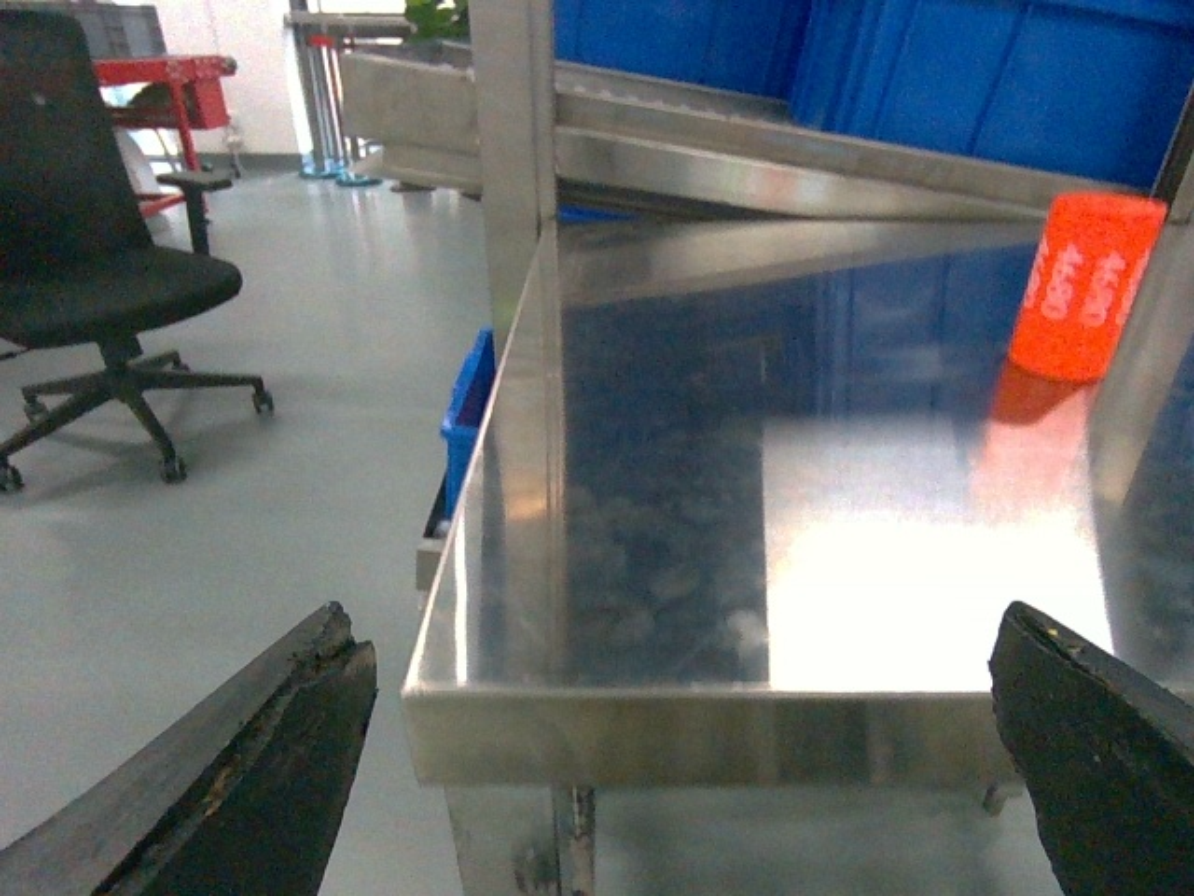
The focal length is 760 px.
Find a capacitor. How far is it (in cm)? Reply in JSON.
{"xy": [1084, 284], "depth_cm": 36.3}
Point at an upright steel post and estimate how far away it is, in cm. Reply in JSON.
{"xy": [515, 150], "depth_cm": 65.4}
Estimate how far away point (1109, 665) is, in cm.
8.2
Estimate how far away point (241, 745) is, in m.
0.072
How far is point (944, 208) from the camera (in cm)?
69.5
